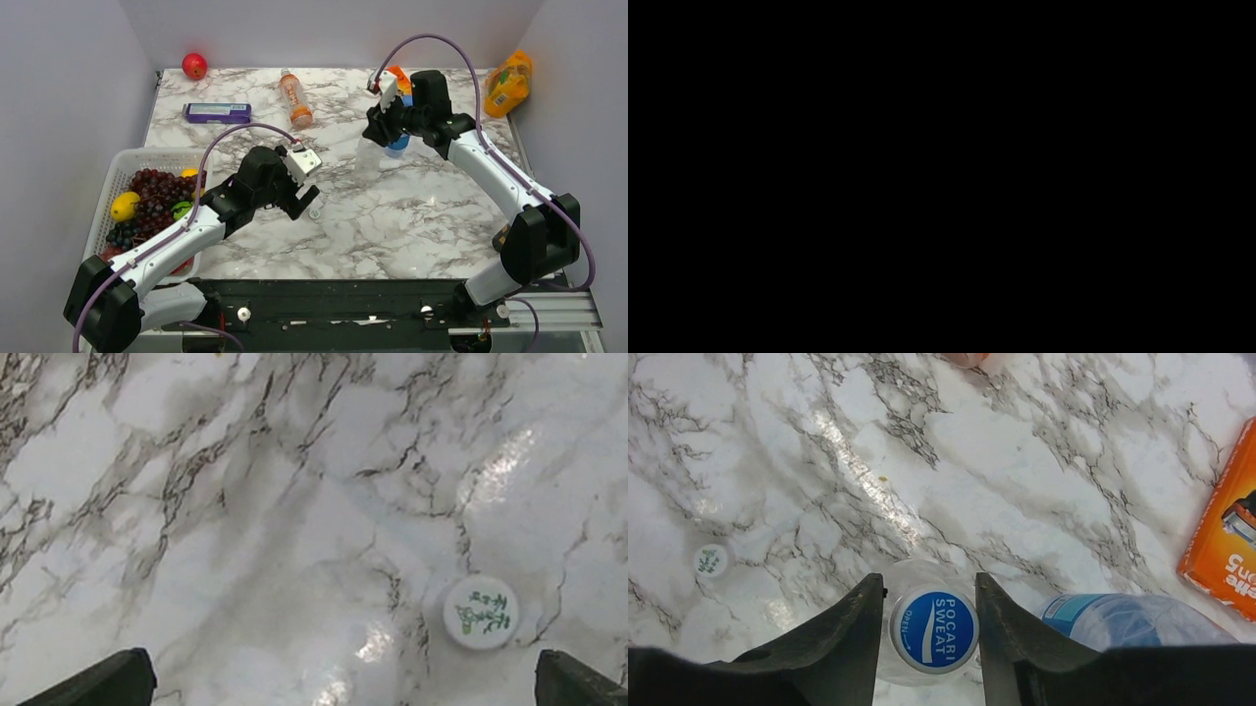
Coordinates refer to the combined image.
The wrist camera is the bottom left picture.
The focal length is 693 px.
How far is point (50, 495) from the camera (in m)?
0.308
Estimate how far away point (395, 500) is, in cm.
28.6
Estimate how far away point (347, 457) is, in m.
0.291
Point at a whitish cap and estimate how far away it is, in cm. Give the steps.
Pixel: (481, 612)
Edge pixels: (442, 612), (519, 612)
Span in the image = 519 - 442 = 77 px
Real span ≈ 2.9 cm
Depth = focal length * real span / span in the image = 693 * 2.9 / 77 = 26.1 cm
